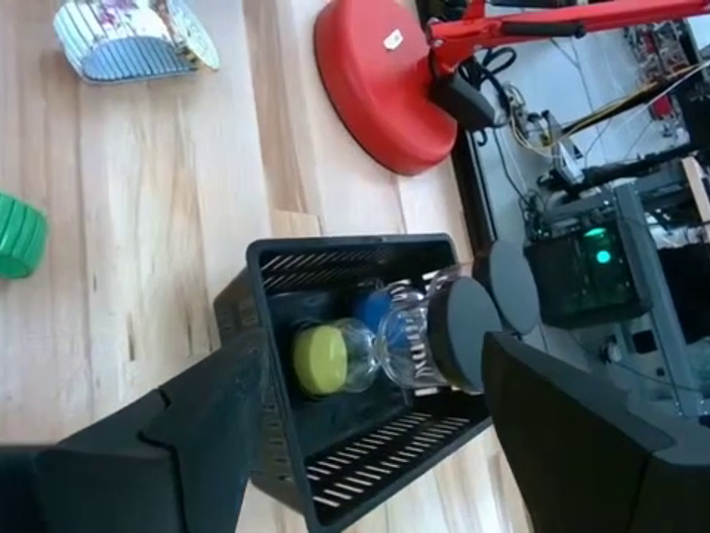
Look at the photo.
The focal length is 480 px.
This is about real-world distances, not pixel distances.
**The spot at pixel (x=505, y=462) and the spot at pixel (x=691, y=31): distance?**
~3.939 metres

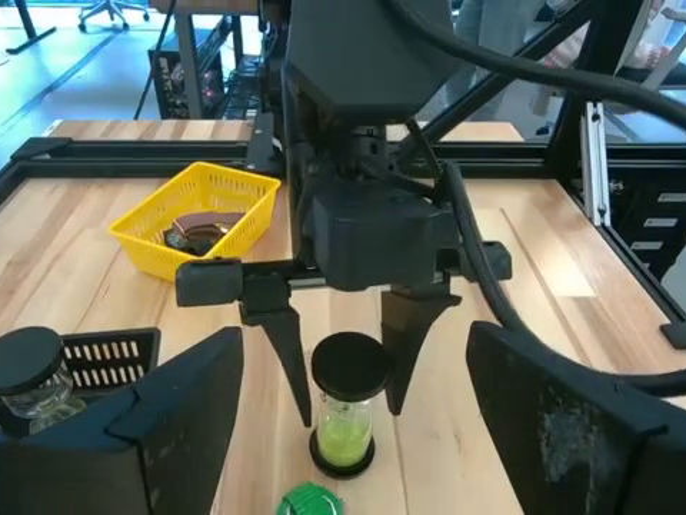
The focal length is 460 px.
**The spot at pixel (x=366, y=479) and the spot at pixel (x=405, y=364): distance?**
~0.103 metres

